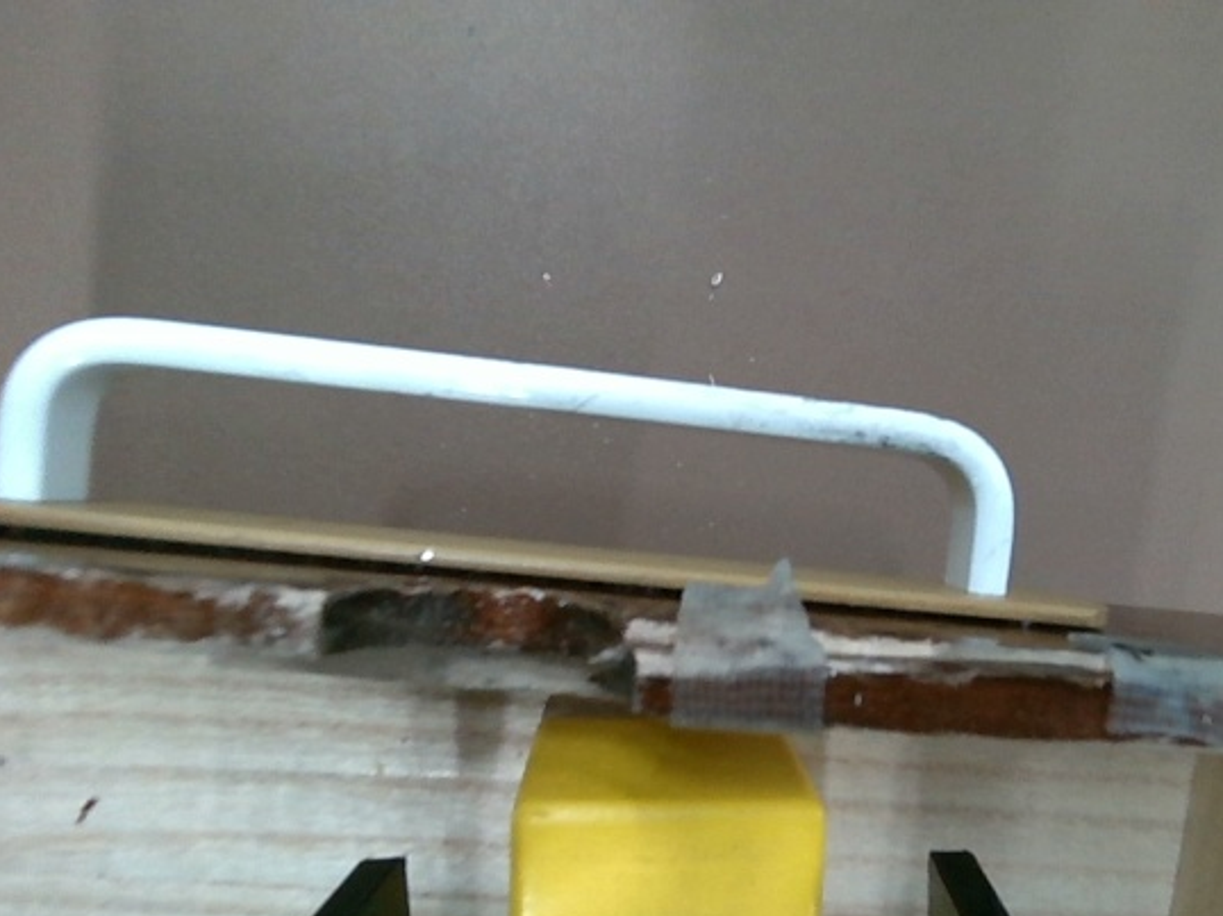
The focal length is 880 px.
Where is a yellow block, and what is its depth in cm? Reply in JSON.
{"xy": [664, 846], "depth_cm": 13.5}
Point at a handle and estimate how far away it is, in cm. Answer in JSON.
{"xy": [57, 376], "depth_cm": 13.5}
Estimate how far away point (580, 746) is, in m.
0.152
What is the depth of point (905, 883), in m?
0.193
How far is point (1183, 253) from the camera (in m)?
0.301
